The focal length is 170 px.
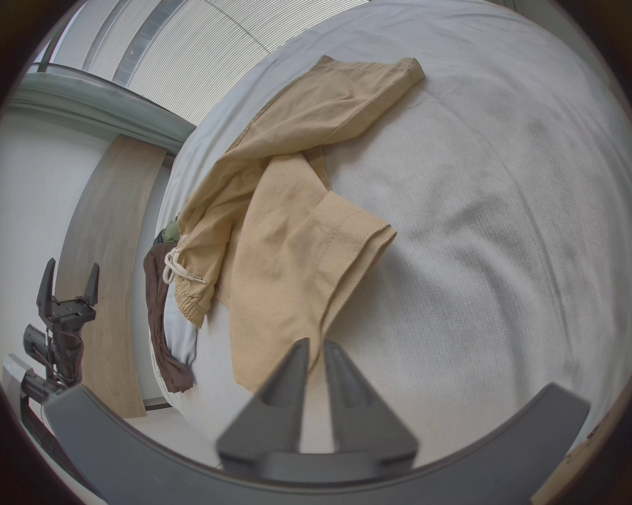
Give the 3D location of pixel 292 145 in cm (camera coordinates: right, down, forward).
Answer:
(-2.2, -10.7, 15.1)

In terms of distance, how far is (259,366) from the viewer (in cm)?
10.9

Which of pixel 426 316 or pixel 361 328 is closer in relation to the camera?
pixel 426 316

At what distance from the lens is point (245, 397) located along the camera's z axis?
17.9 cm

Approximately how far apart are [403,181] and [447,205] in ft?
0.137

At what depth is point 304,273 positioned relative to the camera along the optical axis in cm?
11.1

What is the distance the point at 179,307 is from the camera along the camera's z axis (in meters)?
0.208

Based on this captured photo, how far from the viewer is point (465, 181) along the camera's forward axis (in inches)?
3.91

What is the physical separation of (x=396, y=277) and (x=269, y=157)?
17.8cm

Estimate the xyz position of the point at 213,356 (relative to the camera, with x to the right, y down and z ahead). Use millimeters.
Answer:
(-174, 176, 234)

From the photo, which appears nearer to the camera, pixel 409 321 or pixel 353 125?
pixel 409 321

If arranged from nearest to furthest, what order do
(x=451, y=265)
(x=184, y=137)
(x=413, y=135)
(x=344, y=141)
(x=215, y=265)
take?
(x=451, y=265), (x=413, y=135), (x=344, y=141), (x=215, y=265), (x=184, y=137)

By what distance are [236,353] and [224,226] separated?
6.57 inches

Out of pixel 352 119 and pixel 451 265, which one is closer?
pixel 451 265

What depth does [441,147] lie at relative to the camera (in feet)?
0.364

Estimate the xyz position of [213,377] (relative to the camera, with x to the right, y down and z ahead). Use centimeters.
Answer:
(-17.9, 21.8, 22.7)

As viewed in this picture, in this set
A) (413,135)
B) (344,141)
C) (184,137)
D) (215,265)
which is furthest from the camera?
(184,137)

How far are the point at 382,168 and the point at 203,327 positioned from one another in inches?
14.43

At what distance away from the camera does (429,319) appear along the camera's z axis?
4.04 inches

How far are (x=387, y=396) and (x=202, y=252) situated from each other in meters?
0.277

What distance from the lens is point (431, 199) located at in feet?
0.374

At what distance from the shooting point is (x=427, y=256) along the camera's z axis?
111 millimetres

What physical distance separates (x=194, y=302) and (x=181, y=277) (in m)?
0.044
